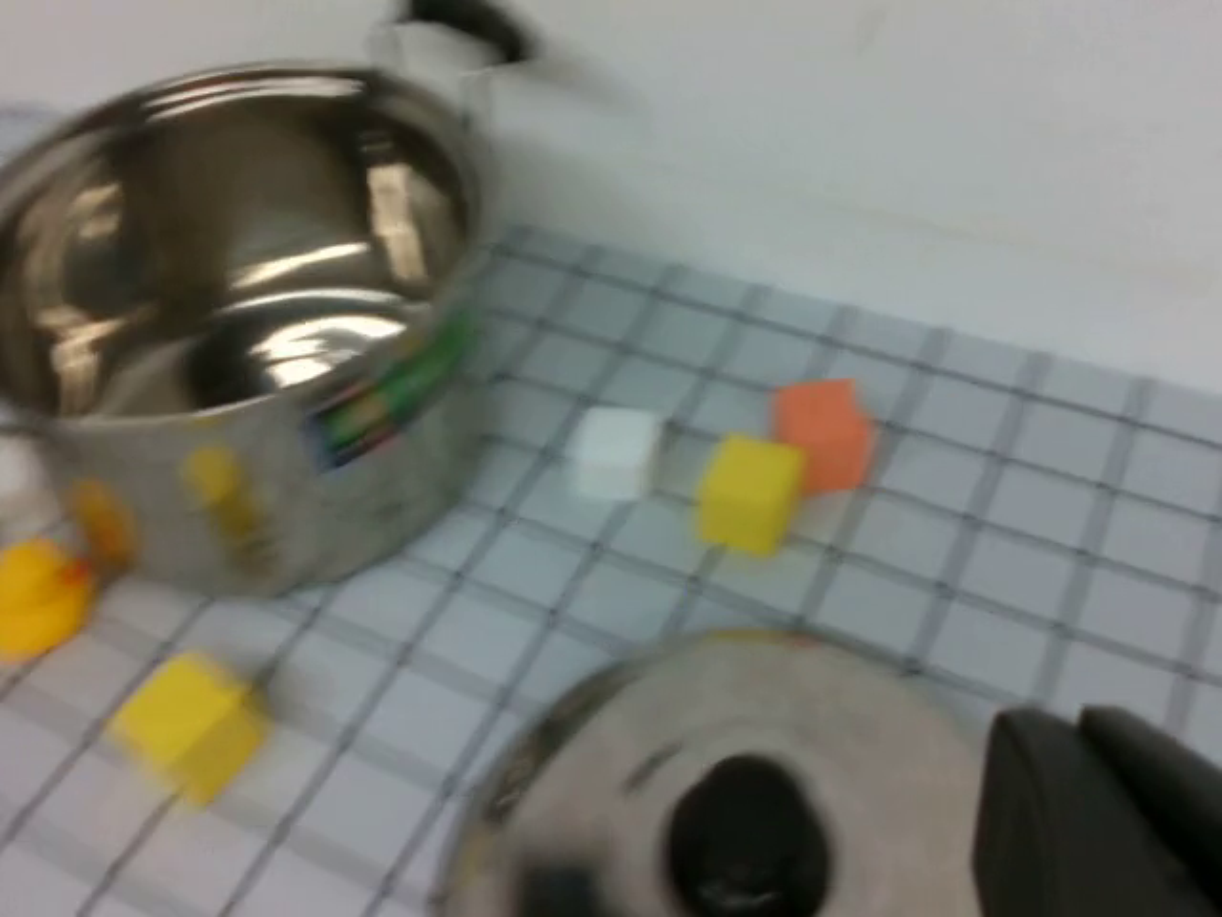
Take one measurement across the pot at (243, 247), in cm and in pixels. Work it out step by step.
Real span ≈ 25.4 cm
Edges: (246, 65), (246, 593)
Span in the image = 593 - 65 = 528 px
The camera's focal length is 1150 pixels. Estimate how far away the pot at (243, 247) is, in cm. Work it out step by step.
Depth = focal length × real span / span in the image = 1150 × 25.4 / 528 = 55.3 cm
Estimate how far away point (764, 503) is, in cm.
48.8
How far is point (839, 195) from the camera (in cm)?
57.4
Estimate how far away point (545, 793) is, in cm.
43.0
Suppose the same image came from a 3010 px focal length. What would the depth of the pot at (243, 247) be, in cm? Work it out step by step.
Depth = focal length × real span / span in the image = 3010 × 25.4 / 528 = 144.8 cm
